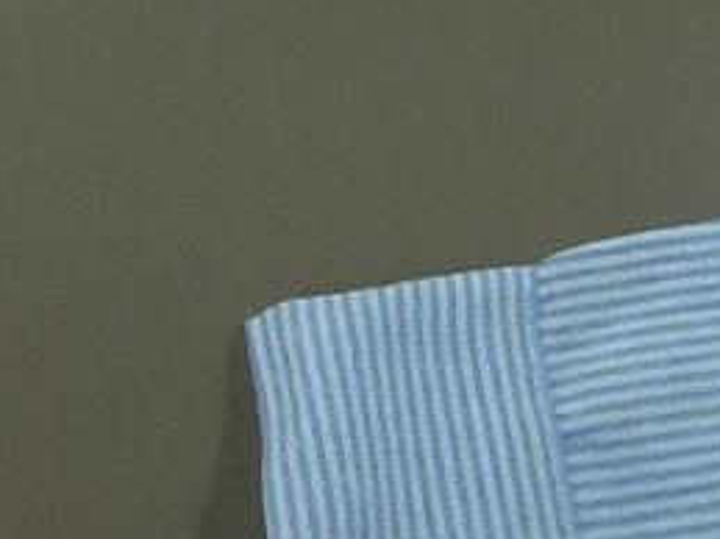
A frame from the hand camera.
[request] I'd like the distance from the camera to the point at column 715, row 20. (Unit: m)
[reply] 0.212 m.
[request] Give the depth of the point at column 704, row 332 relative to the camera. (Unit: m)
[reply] 0.193 m.
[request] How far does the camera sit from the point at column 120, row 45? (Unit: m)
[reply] 0.203 m.
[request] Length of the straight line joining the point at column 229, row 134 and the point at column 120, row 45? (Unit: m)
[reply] 0.023 m.
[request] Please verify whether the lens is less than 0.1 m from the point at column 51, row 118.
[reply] No.
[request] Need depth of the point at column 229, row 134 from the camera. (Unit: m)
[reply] 0.200 m.
